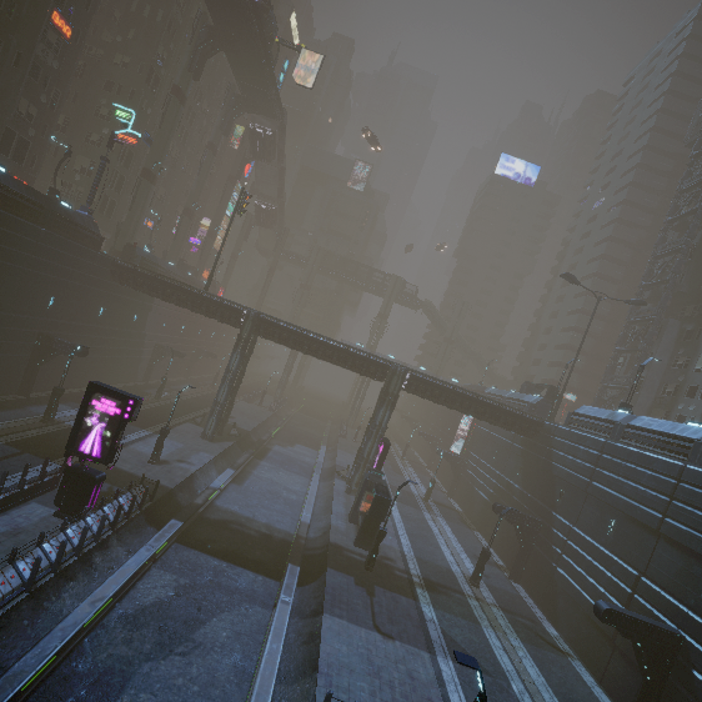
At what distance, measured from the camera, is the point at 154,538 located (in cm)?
1837

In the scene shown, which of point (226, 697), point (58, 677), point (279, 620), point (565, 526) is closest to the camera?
point (58, 677)

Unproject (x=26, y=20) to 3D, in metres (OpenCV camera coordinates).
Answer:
(-25.22, -25.57, 31.43)

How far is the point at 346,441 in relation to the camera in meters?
56.8

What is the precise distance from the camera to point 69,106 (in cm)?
4249

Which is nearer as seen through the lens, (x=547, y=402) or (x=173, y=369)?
(x=547, y=402)

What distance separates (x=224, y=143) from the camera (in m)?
66.9

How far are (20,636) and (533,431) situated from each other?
34245 millimetres

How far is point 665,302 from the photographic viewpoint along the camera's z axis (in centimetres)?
4376

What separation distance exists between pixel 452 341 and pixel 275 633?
6979 centimetres

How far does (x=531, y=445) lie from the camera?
34.7 m

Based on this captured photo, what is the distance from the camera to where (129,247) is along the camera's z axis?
38.7m

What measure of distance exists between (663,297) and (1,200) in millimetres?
57521

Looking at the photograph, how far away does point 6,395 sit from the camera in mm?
27561

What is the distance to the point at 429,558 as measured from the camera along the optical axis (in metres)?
27.2

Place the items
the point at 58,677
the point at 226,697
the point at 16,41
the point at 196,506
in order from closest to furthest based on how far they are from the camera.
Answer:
1. the point at 58,677
2. the point at 226,697
3. the point at 196,506
4. the point at 16,41

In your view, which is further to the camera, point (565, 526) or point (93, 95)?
point (93, 95)

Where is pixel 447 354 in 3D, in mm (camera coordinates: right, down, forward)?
(19043, 825, 79902)

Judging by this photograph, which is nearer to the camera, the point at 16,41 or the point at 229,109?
the point at 16,41

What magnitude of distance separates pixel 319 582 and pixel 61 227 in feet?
95.2

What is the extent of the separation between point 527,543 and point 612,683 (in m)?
9.85

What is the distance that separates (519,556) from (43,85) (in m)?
53.3

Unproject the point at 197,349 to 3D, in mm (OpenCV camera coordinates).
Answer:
(-22692, -150, 58419)
